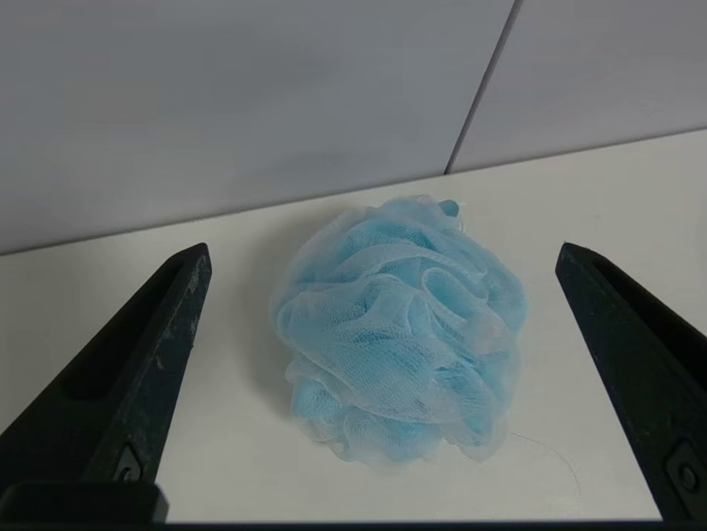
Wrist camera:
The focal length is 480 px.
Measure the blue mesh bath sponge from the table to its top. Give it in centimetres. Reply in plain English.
It's 10.6 centimetres tall.

